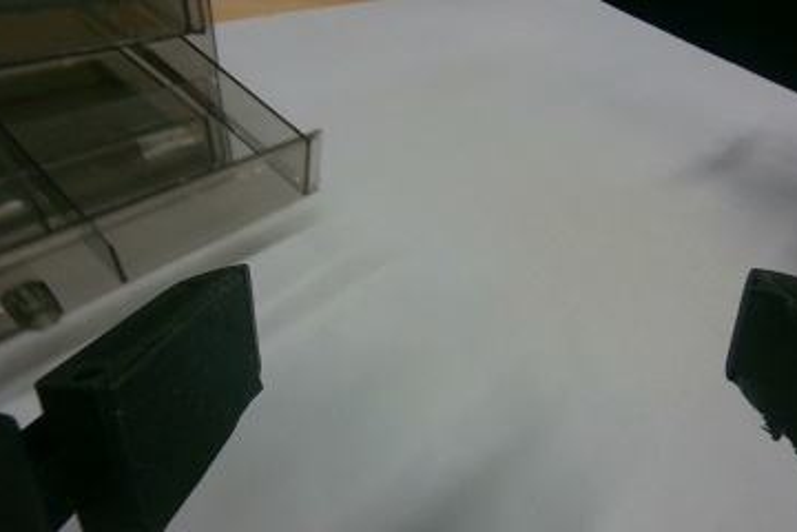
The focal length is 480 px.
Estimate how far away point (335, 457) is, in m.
0.164
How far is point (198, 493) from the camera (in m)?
0.149
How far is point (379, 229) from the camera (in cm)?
24.2
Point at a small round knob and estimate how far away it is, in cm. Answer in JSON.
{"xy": [29, 302], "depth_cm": 12.7}
